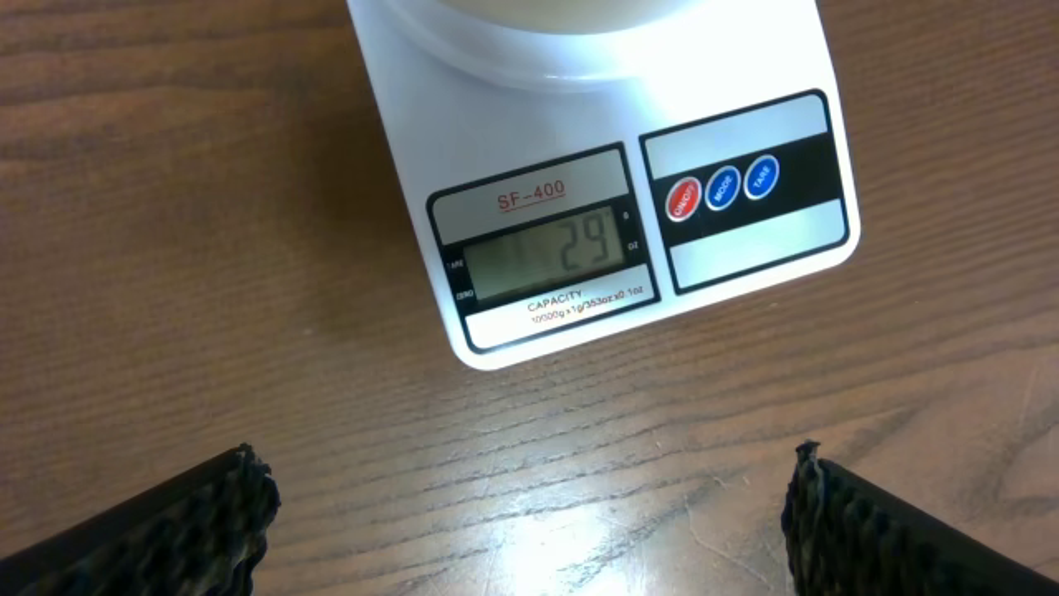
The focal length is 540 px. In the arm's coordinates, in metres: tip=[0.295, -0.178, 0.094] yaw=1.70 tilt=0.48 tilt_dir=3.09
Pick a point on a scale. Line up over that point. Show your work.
Scale: pixel (622, 159)
Going straight down, the gripper lands at: (503, 397)
Error right in the picture ≈ 0.038 m
Error up in the picture ≈ 0.081 m
Picture right, in the arm's axes = (cos(yaw), sin(yaw)) = (cos(1.70), sin(1.70)) = (-0.129, 0.992)
Picture up, in the arm's axes = (-sin(yaw), cos(yaw)) = (-0.992, -0.129)
Move = error right × picture right + error up × picture up = 0.038 × (-0.129, 0.992) + 0.081 × (-0.992, -0.129) = (-0.085, 0.027) m
New position = tip + move = (0.295, -0.178) + (-0.085, 0.027) = (0.210, -0.151) m
Distance to move = √((-0.085)² + 0.027²) = 0.089 m
Lined up already (within 0.02 m)? 0.089 ≥ 0.02, so no
